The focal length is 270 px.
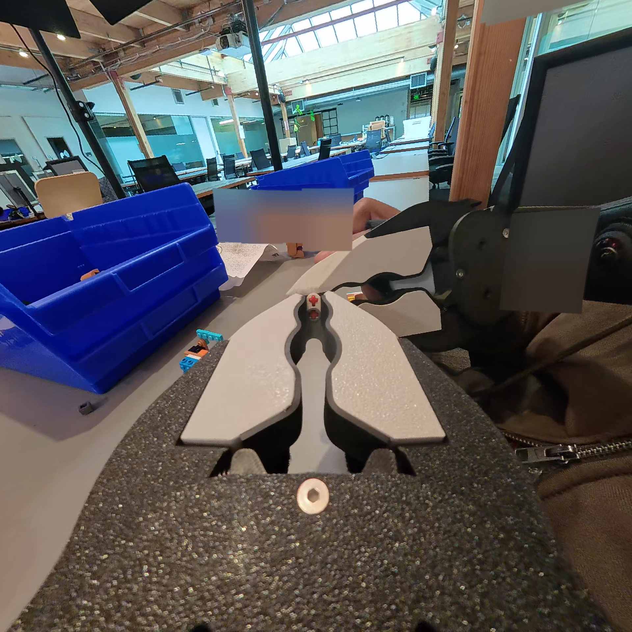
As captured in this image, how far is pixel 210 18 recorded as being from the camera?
486.1 centimetres

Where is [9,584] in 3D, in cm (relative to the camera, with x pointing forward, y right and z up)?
(14.1, -16.3, -14.3)

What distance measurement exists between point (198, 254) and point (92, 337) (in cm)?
14.0

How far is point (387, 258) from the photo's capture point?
15.3cm

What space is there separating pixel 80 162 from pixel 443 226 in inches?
117.93

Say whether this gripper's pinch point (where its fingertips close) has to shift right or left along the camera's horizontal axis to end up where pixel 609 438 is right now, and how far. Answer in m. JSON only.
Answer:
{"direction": "right", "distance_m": 0.145}

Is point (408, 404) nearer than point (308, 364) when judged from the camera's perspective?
Yes

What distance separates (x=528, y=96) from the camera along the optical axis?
56.3cm

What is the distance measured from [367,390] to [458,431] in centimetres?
2.4

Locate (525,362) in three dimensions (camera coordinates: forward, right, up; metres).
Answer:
(0.197, 0.155, -0.035)

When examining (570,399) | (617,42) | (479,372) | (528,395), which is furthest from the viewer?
(617,42)

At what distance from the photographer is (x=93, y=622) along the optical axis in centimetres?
3.7

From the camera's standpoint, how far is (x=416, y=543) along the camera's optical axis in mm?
44

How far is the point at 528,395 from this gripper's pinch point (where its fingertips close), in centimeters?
16.5

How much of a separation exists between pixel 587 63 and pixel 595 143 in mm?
142

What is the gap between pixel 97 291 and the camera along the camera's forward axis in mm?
222

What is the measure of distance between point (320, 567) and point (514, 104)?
7.329ft

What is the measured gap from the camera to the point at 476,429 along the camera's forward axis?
6.5 centimetres

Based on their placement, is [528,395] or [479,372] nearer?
[528,395]

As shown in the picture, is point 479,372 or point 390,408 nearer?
point 390,408

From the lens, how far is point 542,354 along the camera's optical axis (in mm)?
188

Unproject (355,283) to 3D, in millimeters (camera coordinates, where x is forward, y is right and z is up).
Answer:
(150, 23, 18)

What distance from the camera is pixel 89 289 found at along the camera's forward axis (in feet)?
0.710

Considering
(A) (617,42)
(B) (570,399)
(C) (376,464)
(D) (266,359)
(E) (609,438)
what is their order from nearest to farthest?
(C) (376,464)
(D) (266,359)
(E) (609,438)
(B) (570,399)
(A) (617,42)

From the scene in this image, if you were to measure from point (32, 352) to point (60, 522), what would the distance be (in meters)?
0.143

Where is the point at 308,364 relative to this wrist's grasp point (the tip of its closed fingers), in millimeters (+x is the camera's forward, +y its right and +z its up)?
(106, -6, -55)

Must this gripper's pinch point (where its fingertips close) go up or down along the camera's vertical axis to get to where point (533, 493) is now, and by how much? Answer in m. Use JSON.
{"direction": "down", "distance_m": 0.045}
